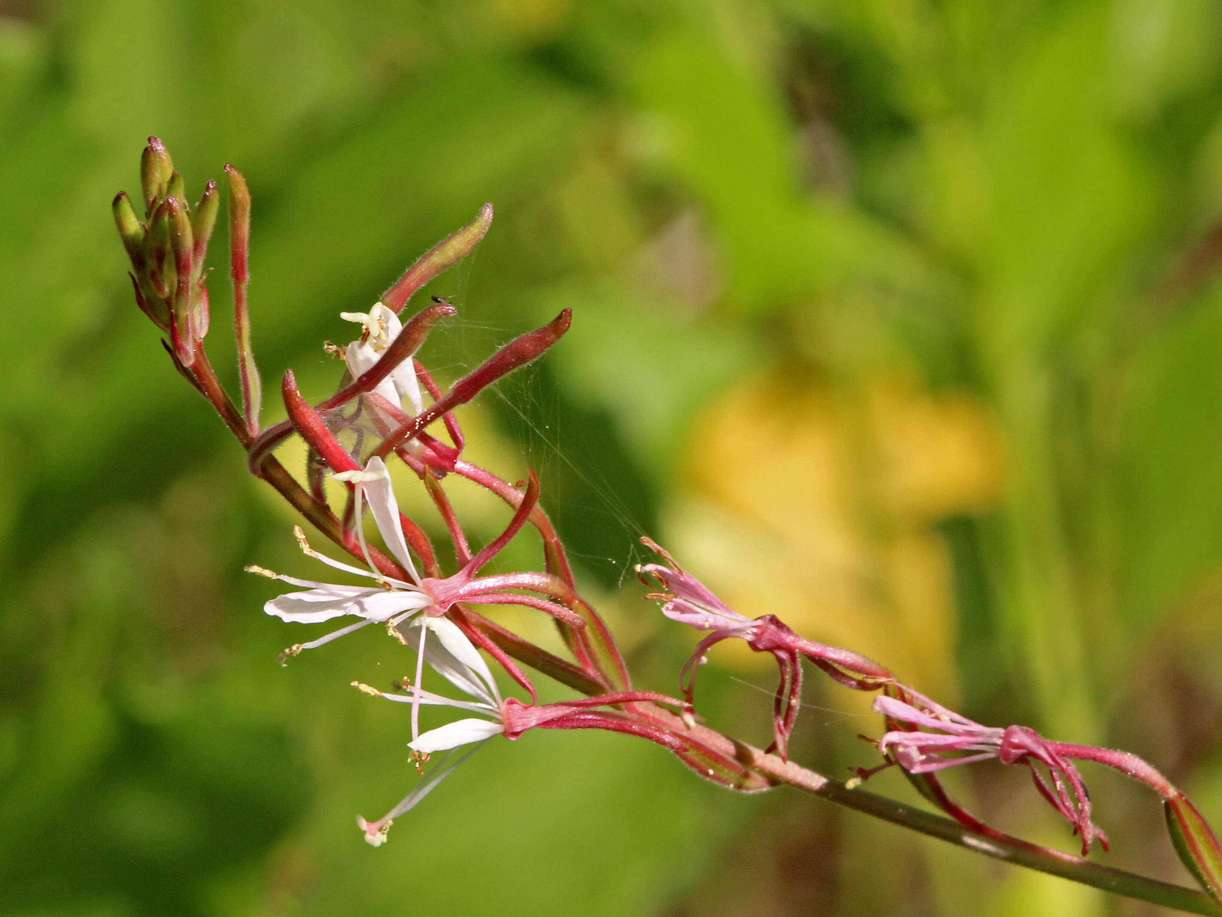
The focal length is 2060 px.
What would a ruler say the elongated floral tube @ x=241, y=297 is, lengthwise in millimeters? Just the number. 18
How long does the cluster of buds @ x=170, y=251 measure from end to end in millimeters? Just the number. 15
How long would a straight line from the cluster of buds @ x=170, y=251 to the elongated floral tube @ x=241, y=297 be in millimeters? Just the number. 6
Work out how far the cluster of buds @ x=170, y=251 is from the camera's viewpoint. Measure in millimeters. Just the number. 133
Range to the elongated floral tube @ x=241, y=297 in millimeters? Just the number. 137
